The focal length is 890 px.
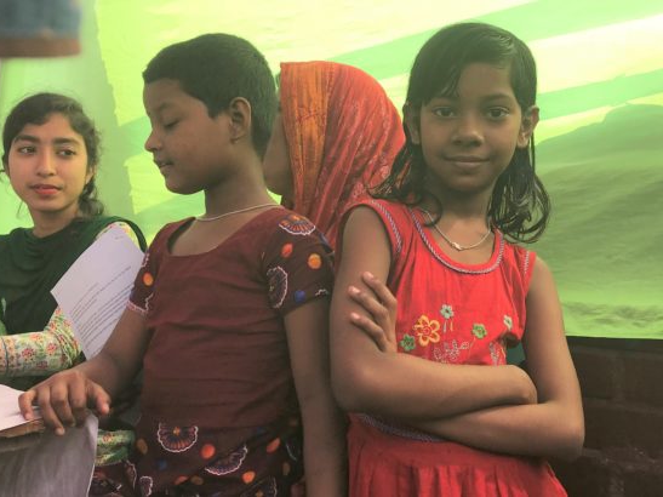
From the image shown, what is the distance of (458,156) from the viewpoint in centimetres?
108

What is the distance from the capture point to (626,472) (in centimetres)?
129

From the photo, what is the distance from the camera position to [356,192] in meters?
1.33

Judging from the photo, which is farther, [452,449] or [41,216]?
[41,216]

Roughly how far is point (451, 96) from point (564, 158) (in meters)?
0.29

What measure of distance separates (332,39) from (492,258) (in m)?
0.61

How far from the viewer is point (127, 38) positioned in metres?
1.84

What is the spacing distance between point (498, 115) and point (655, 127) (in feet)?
0.86

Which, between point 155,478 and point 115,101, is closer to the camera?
point 155,478

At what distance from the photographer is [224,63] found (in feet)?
4.03

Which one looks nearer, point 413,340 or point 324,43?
point 413,340

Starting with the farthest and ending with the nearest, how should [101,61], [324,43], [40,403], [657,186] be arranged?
[101,61] > [324,43] > [657,186] > [40,403]

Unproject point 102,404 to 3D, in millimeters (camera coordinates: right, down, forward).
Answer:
(-263, 179, 1031)

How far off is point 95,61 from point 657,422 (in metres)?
1.31

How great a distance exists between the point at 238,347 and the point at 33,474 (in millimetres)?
290

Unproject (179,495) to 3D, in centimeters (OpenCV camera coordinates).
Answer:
(-18, 30, 109)

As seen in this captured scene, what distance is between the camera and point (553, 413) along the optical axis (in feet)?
3.32

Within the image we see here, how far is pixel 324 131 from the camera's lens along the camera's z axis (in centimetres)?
135

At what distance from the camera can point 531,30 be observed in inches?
50.8

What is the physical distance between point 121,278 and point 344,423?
466 millimetres

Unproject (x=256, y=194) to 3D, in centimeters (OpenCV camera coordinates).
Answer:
(-10, -7, 121)

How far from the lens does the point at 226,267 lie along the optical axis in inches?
44.5

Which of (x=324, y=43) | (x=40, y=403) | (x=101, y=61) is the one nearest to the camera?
(x=40, y=403)
